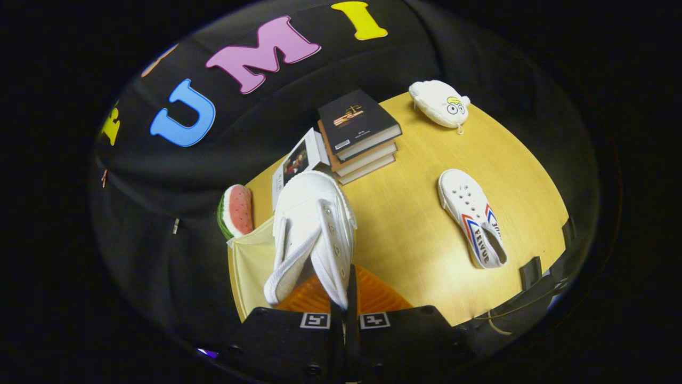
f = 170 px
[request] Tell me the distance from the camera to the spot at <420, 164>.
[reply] 411 mm.
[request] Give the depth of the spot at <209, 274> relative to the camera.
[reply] 689 mm.
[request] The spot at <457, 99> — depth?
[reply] 327 mm.
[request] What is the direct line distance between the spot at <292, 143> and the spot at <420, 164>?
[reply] 592 mm.
